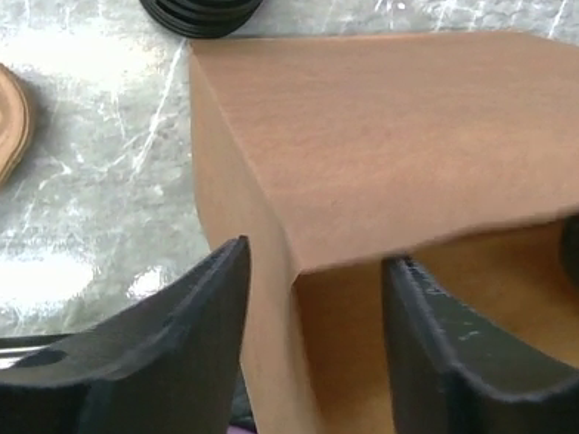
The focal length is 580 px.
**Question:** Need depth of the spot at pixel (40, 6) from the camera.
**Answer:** Approximately 40.5 cm.

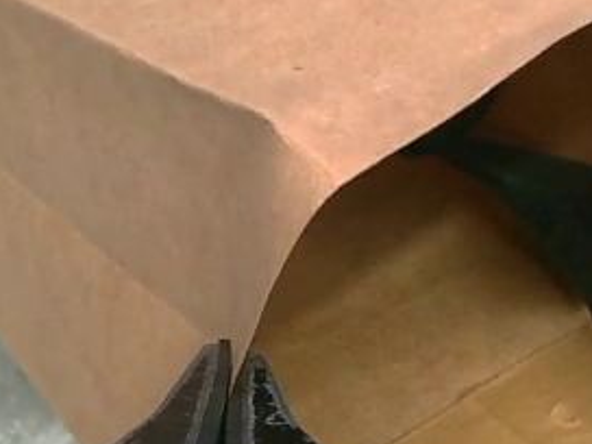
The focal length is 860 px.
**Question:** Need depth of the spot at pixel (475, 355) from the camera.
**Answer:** Approximately 25.5 cm.

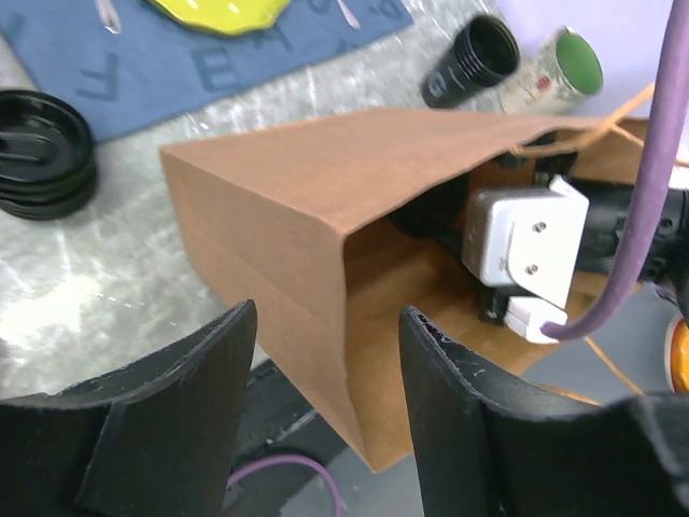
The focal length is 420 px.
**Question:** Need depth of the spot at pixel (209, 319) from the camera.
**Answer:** Approximately 43.1 cm.

